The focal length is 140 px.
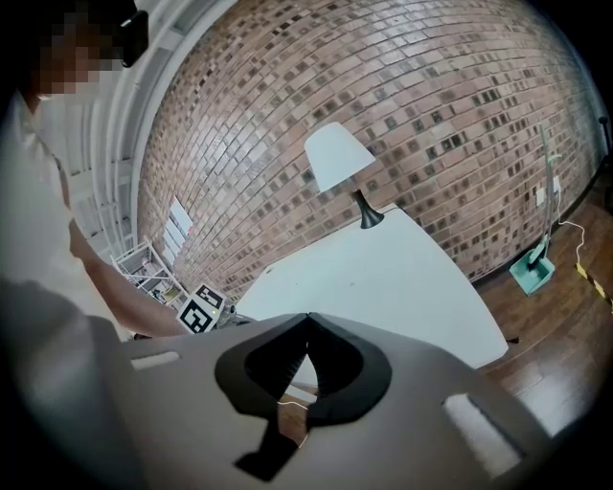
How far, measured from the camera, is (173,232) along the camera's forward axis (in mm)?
1147

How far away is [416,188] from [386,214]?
200 millimetres

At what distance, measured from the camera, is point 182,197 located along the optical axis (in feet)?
2.940

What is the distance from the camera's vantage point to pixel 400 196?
1.747 feet

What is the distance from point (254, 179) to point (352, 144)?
1.705 feet

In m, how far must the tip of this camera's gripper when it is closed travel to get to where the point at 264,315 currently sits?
0.378

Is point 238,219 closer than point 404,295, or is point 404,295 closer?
point 404,295

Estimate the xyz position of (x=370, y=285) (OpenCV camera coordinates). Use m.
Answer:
(0.126, 0.084, 0.271)

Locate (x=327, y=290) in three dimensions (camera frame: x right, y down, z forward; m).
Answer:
(0.049, 0.116, 0.347)

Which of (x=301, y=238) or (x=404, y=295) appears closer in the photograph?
(x=404, y=295)

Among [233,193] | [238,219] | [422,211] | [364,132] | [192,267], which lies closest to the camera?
[364,132]

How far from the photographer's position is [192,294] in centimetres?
20.0

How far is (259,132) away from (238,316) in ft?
2.447

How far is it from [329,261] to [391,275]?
22.8 centimetres

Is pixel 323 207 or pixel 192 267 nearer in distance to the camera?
pixel 323 207

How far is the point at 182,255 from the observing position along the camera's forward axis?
1.286 meters

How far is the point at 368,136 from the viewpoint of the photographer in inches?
18.24

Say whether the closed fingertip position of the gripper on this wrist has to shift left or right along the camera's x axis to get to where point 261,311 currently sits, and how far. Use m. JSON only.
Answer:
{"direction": "left", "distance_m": 0.147}

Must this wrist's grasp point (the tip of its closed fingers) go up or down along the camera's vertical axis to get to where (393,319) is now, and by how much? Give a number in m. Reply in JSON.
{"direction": "down", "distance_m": 0.059}

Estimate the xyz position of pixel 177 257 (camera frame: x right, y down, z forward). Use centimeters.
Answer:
(-154.2, 16.5, 137.0)

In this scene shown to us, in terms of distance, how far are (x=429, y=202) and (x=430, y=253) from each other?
44.1 centimetres

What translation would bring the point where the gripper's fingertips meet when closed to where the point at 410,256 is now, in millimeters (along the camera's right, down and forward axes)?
(219, -26, 154)

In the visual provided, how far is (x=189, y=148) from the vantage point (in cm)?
68.8

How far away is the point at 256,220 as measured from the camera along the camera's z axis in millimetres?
797

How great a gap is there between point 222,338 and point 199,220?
120.3 cm

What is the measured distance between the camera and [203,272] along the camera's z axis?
128.6cm

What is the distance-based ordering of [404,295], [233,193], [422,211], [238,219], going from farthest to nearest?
[238,219], [233,193], [422,211], [404,295]
